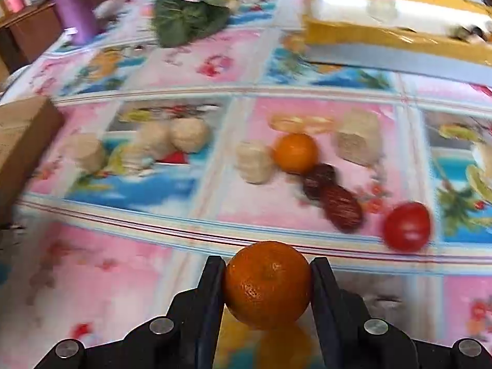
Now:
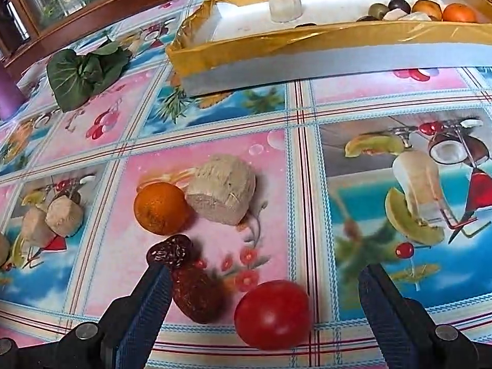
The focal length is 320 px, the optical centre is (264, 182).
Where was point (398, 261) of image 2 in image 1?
[476, 211]
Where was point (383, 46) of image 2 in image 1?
[467, 63]
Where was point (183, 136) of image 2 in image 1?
[306, 91]
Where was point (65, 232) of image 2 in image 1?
[192, 148]
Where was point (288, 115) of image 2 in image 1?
[395, 96]
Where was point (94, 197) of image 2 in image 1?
[220, 124]
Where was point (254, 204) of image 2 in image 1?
[377, 153]
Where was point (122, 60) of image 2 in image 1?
[224, 15]
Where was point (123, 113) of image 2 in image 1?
[237, 60]
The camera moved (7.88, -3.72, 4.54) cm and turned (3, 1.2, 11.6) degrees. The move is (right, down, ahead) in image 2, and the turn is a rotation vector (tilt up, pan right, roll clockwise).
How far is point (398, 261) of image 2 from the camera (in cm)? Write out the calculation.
In image 1: (476, 211)
Lens distortion: too large to triangulate
Estimated depth: about 13.9 cm
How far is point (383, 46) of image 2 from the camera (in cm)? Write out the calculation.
In image 1: (467, 63)
Lens distortion: too large to triangulate
Estimated depth: about 21.1 cm
